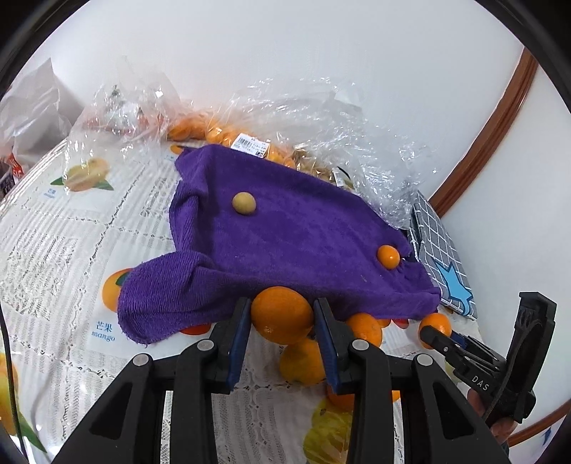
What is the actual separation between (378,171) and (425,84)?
0.993 ft

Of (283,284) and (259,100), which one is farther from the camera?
(259,100)

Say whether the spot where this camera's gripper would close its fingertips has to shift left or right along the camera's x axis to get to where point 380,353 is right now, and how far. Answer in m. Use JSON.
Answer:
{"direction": "right", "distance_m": 0.037}

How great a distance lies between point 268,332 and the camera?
0.11 metres

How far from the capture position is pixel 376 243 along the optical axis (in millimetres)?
339

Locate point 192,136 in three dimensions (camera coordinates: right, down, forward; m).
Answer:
(-0.157, -0.193, 0.324)

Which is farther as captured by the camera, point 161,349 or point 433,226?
point 433,226

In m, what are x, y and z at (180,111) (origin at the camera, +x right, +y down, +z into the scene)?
(-0.162, -0.213, 0.270)

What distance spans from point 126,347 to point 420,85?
670 mm

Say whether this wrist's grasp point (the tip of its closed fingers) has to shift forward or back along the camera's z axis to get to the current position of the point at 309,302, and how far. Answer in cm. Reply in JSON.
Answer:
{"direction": "forward", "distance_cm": 2.6}

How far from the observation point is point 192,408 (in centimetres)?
4.7

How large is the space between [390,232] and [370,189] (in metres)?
0.09

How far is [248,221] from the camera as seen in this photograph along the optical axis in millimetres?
230

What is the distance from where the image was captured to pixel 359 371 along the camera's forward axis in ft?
0.23

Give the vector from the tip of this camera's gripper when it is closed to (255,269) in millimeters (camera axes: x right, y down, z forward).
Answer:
(-23, -16, 59)

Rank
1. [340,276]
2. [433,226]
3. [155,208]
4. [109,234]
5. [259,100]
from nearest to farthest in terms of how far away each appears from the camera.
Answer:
[109,234] < [155,208] < [340,276] < [259,100] < [433,226]

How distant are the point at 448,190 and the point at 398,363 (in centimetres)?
75.2

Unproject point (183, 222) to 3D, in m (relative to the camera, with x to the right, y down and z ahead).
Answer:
(-0.072, -0.018, 0.147)

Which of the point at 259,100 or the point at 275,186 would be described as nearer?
the point at 275,186

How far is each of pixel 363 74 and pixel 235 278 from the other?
18.92 inches

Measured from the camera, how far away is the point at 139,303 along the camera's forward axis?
102 millimetres

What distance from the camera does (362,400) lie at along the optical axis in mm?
51

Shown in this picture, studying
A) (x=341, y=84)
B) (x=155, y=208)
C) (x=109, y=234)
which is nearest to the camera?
(x=109, y=234)

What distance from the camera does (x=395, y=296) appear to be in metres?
0.20

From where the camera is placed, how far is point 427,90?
0.35 m

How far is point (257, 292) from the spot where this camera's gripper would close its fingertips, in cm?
2.0

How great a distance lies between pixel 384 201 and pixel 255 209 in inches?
10.48
